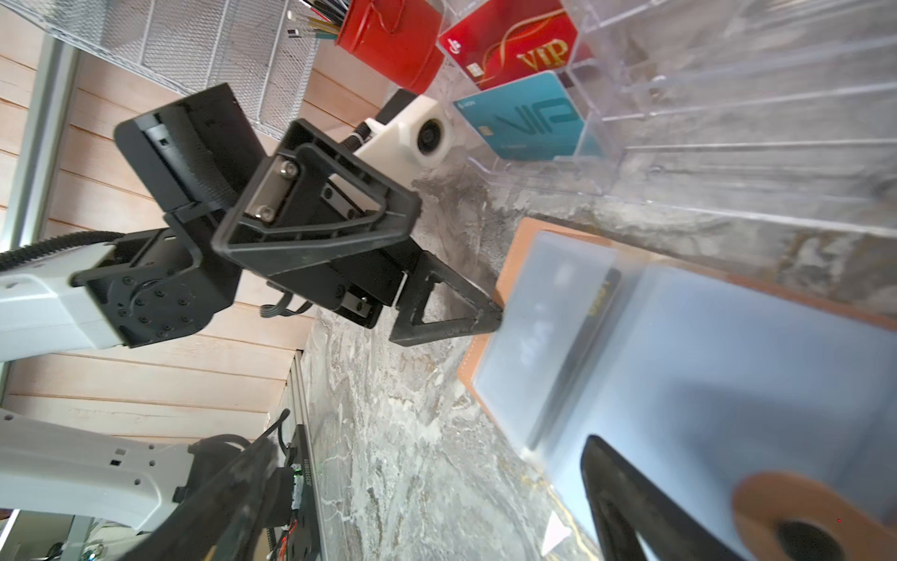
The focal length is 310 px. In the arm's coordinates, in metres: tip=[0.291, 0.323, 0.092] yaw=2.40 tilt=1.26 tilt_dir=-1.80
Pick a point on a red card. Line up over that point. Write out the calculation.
Red card: pixel (515, 39)
Spot straight below the gripper: (587, 460)
Error right in the picture ≈ 0.044 m, ignoring height (the point only appears left of the landing spot because of the viewpoint)
Error up in the picture ≈ 0.171 m
Picture right, in the arm's axes = (cos(yaw), sin(yaw)) = (cos(2.40), sin(2.40)) = (-0.737, 0.675)
Picture up, in the arm's axes = (-sin(yaw), cos(yaw)) = (-0.675, -0.737)
Move = error right × picture right + error up × picture up = 0.044 × (-0.737, 0.675) + 0.171 × (-0.675, -0.737) = (-0.148, -0.096) m
New position = tip + move = (0.291, 0.323) + (-0.148, -0.096) = (0.143, 0.227) m
Distance to move = √((-0.148)² + (-0.096)²) = 0.176 m
Lined up to begin with (within 0.02 m)? 0.176 ≥ 0.02, so no
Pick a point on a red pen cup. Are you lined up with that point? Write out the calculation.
Red pen cup: pixel (390, 30)
Spot straight below the gripper: (587, 460)
Error right in the picture ≈ -0.093 m
Error up in the picture ≈ 0.411 m
Picture right, in the arm's axes = (cos(yaw), sin(yaw)) = (cos(2.40), sin(2.40)) = (-0.737, 0.675)
Picture up, in the arm's axes = (-sin(yaw), cos(yaw)) = (-0.675, -0.737)
Move = error right × picture right + error up × picture up = -0.093 × (-0.737, 0.675) + 0.411 × (-0.675, -0.737) = (-0.209, -0.366) m
New position = tip + move = (0.291, 0.323) + (-0.209, -0.366) = (0.082, -0.043) m
Distance to move = √((-0.209)² + (-0.366)²) = 0.421 m
Lined up (within 0.02 m)? 0.421 ≥ 0.02, so no
